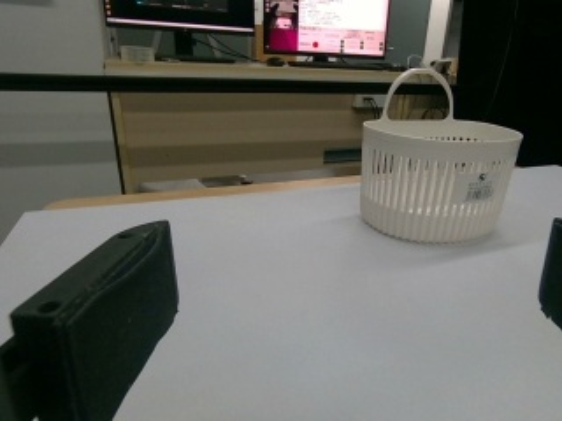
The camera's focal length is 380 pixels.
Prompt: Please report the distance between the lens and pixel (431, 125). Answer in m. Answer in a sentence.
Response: Along the camera's viewing axis, pixel (431, 125) is 0.415 m out.

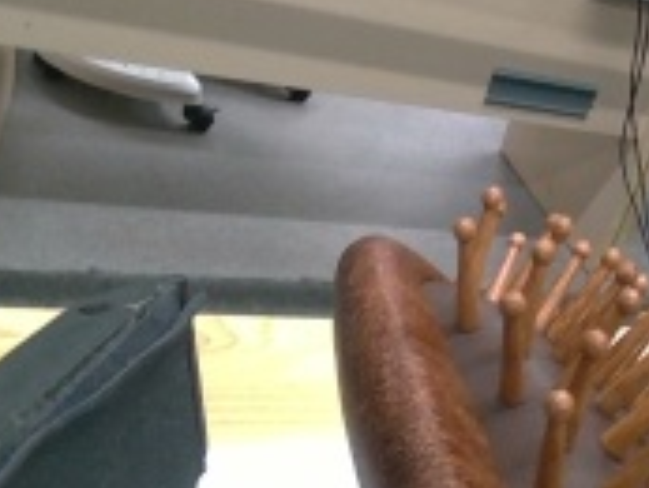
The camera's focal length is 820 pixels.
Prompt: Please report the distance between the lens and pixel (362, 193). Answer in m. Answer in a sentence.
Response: Along the camera's viewing axis, pixel (362, 193) is 1.751 m out.

